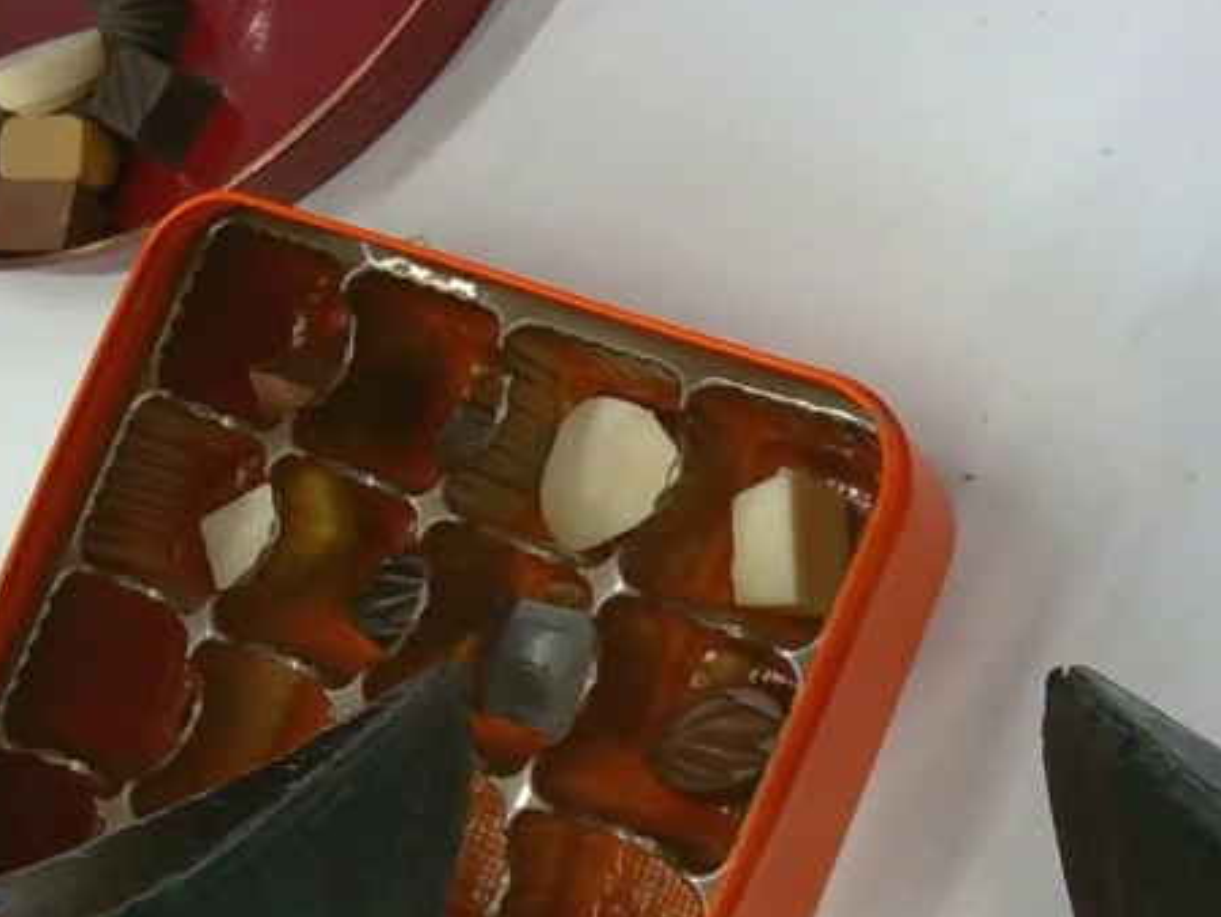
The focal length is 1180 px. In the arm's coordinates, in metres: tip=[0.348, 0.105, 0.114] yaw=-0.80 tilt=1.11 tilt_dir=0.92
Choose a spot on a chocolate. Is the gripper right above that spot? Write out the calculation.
Chocolate: at (150, 104)
Where the gripper would land: (860, 720)
Offset right in the image ≈ -0.200 m
Offset up in the image ≈ 0.173 m
Image right, in the arm's axes = (cos(yaw), sin(yaw)) = (cos(-0.80), sin(-0.80)) = (0.697, -0.717)
Image up, in the arm's axes = (-sin(yaw), cos(yaw)) = (0.717, 0.697)
Move = offset right · image right + offset up · image up = -0.200 · (0.697, -0.717) + 0.173 · (0.717, 0.697) = (-0.015, 0.264) m
Target = tip + move = (0.348, 0.105) + (-0.015, 0.264) = (0.333, 0.369) m
Distance to move = √((-0.015)² + 0.264²) = 0.264 m
Lined up (within 0.02 m)? 0.264 ≥ 0.02, so no
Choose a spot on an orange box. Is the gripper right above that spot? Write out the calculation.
Orange box: at (191, 676)
Where the gripper would land: (860, 720)
Offset right in the image ≈ -0.155 m
Offset up in the image ≈ 0.014 m
Image right, in the arm's axes = (cos(yaw), sin(yaw)) = (cos(-0.80), sin(-0.80)) = (0.697, -0.717)
Image up, in the arm's axes = (-sin(yaw), cos(yaw)) = (0.717, 0.697)
Move = offset right · image right + offset up · image up = -0.155 · (0.697, -0.717) + 0.014 · (0.717, 0.697) = (-0.098, 0.121) m
Target = tip + move = (0.348, 0.105) + (-0.098, 0.121) = (0.250, 0.226) m
Distance to move = √((-0.098)² + 0.121²) = 0.156 m
Lined up (within 0.02 m)? 0.156 ≥ 0.02, so no
